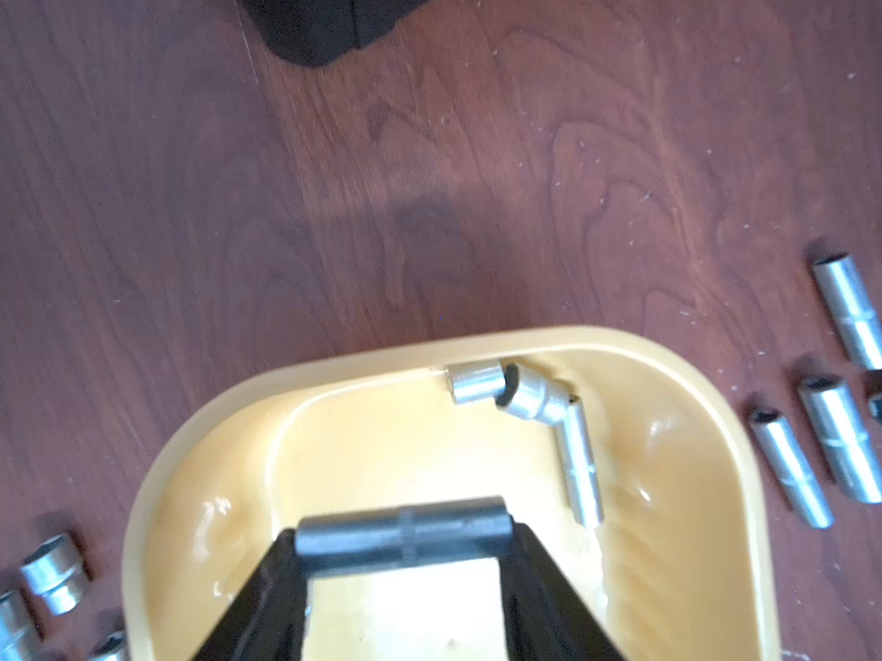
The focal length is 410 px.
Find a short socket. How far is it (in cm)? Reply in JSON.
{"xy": [54, 567], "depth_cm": 15.7}
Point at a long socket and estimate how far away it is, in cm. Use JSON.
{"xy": [825, 394], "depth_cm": 16.8}
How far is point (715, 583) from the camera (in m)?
0.125
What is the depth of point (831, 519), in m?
0.176
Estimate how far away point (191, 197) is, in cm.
16.7
